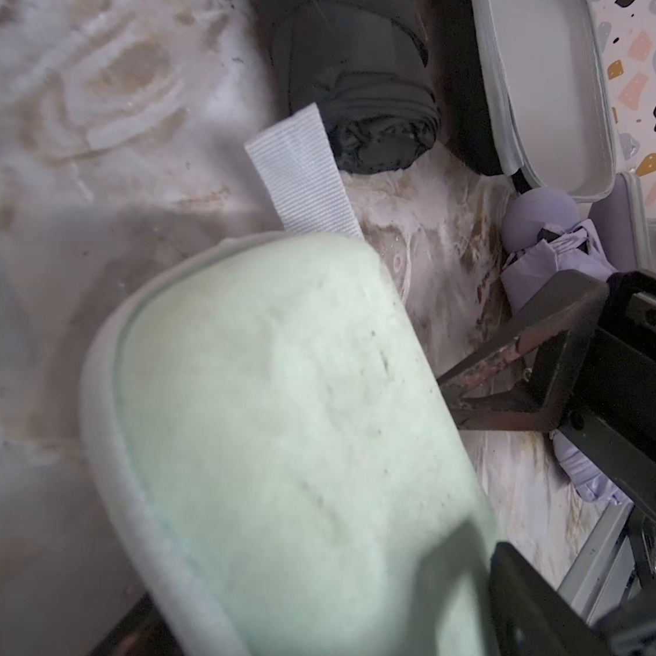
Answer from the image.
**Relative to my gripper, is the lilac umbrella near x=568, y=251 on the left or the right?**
right

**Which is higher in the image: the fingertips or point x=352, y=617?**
the fingertips

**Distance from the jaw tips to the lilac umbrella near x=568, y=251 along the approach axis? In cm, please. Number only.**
13.2

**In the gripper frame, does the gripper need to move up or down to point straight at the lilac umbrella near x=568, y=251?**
up

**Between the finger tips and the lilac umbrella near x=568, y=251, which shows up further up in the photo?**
the lilac umbrella near x=568, y=251

